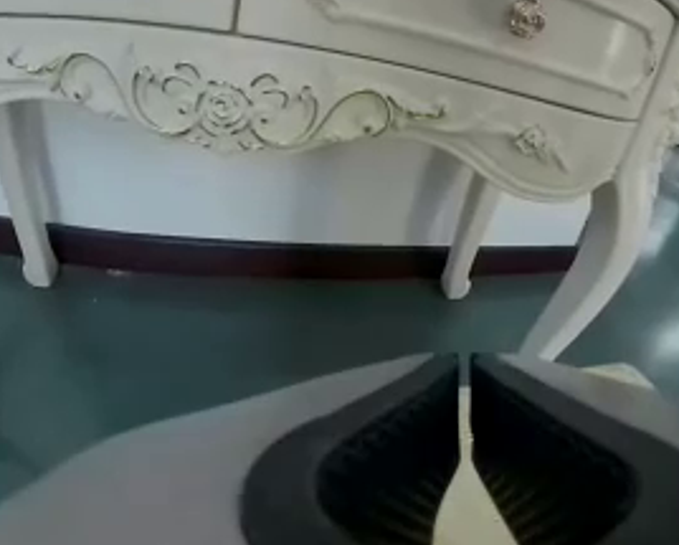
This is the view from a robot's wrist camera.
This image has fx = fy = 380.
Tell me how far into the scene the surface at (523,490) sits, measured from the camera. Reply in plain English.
The range from the camera to the surface at (523,490) is 8.6 centimeters.
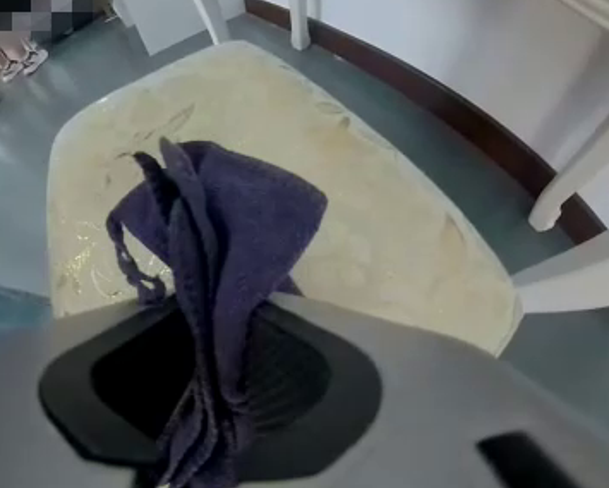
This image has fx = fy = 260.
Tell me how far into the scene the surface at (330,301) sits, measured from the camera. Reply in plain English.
The range from the camera to the surface at (330,301) is 12.8 centimeters.
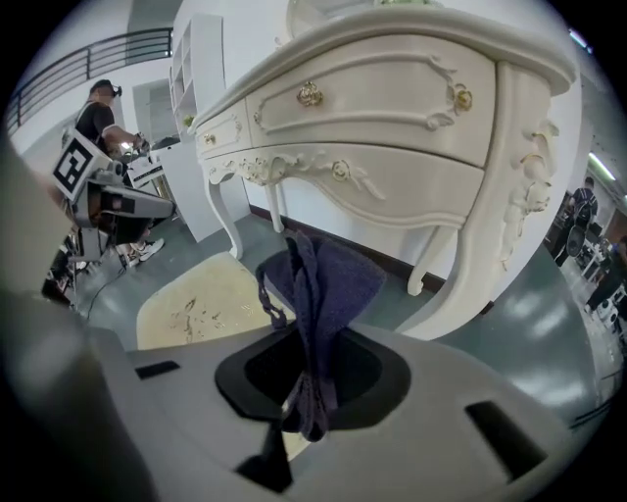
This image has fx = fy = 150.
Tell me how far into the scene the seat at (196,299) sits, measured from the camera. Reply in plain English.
The range from the camera to the seat at (196,299) is 19.4 centimeters.
